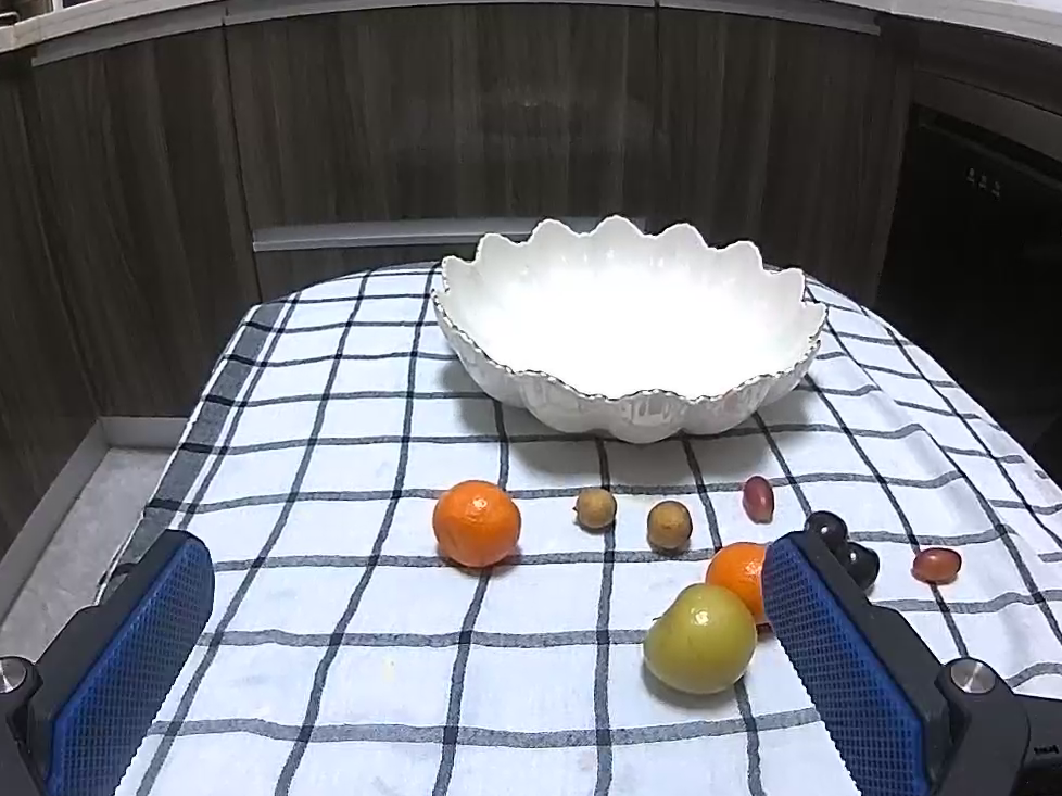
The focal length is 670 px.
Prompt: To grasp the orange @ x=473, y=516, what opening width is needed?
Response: about 0.042 m

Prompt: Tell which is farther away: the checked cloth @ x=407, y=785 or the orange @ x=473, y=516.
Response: the orange

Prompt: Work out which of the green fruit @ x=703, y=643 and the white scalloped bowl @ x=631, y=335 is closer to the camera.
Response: the green fruit

